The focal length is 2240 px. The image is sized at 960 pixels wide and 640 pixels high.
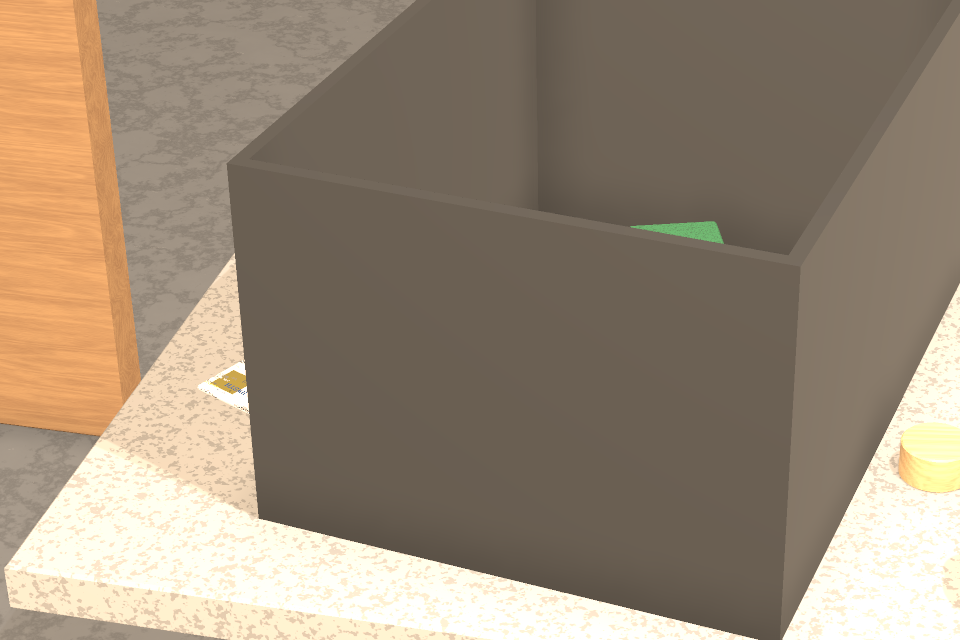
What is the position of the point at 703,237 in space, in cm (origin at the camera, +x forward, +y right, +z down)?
(144.0, 14.4, -5.3)

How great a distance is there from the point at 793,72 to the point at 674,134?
0.317ft

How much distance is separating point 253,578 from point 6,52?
1244 mm

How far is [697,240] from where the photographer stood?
1.052 metres

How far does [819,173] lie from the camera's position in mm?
1447

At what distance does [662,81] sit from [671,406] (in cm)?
41.7

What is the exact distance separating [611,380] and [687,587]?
4.83 inches

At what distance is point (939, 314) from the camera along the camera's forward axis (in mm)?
1403

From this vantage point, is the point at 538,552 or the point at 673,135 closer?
the point at 538,552

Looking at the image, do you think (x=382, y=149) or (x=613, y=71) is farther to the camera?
(x=613, y=71)

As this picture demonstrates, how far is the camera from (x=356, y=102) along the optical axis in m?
1.244

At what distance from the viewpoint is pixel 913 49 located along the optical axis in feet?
4.527

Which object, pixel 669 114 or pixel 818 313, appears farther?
pixel 669 114

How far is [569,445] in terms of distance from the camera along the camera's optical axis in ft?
3.714

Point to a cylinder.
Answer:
(931, 457)

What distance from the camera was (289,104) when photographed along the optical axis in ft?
10.827

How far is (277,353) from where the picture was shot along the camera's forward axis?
1.181 m

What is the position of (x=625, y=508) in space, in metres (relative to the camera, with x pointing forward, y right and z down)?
(1.137, 0.074, 0.096)
